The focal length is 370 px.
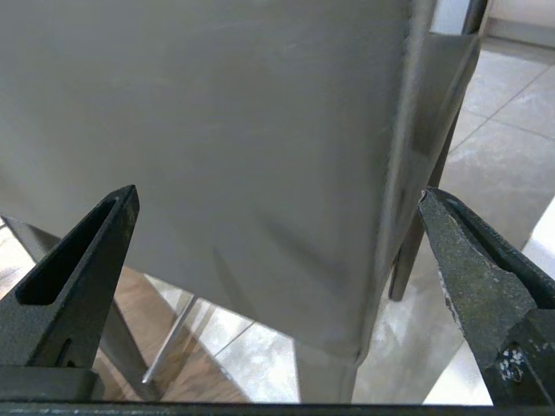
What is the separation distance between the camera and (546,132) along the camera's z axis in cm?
122.3

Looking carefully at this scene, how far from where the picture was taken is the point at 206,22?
109mm

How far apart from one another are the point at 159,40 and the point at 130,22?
1.2cm

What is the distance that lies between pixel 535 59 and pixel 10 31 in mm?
1904

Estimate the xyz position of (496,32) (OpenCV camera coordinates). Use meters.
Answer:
(0.969, -0.780, 1.704)

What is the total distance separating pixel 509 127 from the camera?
4.110 ft

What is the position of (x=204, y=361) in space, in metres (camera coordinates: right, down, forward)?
(-0.149, 0.314, 0.745)

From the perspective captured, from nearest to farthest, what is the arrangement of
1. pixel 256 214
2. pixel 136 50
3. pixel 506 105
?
pixel 136 50, pixel 256 214, pixel 506 105

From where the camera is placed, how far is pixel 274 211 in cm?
15.8

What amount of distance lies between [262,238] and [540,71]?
5.758 feet

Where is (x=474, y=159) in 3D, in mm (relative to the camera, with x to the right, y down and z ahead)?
(590, -145, 1152)

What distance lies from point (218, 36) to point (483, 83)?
1641 millimetres

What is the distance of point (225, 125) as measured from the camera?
13.5cm

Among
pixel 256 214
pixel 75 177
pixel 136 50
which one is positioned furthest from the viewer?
pixel 75 177

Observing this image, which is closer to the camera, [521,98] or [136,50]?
[136,50]

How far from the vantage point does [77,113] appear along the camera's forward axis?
0.550 ft

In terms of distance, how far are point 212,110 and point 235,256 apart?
9.0cm

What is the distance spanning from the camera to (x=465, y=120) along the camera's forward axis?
1.298 m

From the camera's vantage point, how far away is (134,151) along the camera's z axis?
0.169m

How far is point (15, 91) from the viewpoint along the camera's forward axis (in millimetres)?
176

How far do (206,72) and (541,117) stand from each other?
1487 millimetres

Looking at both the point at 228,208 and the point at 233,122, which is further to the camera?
the point at 228,208

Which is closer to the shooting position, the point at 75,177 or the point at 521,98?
the point at 75,177
